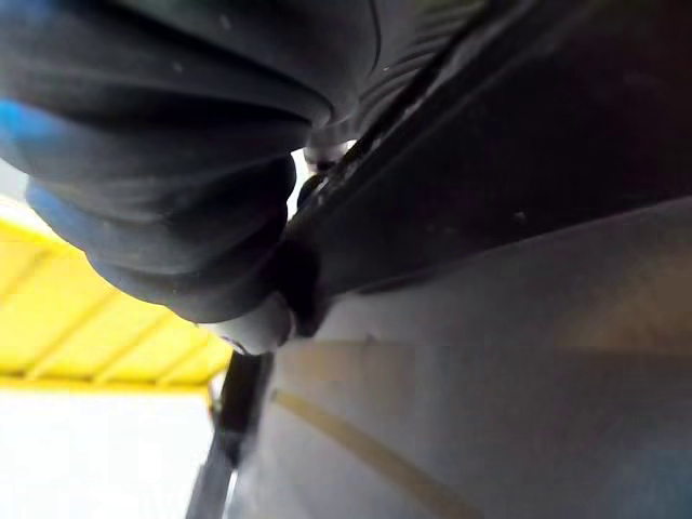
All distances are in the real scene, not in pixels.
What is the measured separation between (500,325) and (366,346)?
0.117ft

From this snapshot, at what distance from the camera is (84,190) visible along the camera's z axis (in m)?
0.047

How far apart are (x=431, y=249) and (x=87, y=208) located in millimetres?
66

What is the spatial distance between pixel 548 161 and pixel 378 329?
0.052 metres

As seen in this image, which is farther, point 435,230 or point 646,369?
point 435,230

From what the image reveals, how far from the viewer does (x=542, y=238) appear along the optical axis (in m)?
0.061

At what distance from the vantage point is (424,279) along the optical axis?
3.00 inches

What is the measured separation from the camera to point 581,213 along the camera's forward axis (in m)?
0.054

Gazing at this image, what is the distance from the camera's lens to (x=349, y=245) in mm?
84

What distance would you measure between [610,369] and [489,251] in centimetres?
2.8

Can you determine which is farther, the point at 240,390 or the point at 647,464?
the point at 240,390

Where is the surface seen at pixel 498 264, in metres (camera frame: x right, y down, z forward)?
(0.032, -0.001, 0.065)

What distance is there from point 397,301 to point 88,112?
6.7 centimetres

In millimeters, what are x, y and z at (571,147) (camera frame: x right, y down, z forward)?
(34, -18, 47)

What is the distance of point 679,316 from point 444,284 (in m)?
0.037

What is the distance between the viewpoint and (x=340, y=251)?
86 mm

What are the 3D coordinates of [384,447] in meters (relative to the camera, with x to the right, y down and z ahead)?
(0.011, 0.042, 0.078)

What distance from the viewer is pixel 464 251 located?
7.0cm

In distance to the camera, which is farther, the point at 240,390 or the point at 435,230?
the point at 240,390

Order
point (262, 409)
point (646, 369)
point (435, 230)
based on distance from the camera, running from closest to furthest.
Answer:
point (646, 369)
point (435, 230)
point (262, 409)

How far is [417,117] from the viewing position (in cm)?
6.0

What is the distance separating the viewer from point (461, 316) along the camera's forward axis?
0.231ft

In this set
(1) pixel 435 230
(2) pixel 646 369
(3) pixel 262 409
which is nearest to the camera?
(2) pixel 646 369
